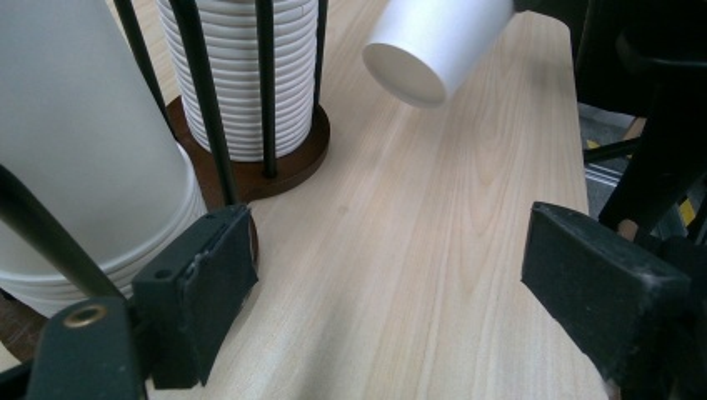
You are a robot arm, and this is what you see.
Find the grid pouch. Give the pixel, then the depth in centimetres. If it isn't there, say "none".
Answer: none
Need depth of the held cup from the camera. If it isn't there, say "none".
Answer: 17.5 centimeters.
